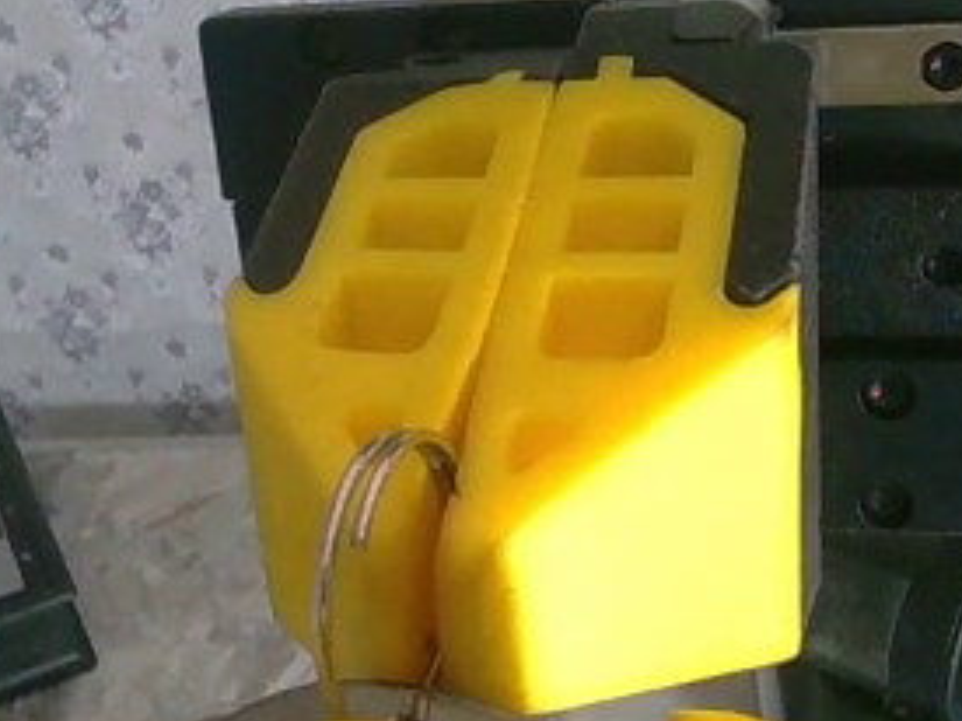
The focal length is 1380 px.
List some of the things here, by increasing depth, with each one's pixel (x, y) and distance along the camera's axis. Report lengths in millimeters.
1. orange plastic object: [627, 512]; 102 mm
2. orange plastic object: [383, 327]; 122 mm

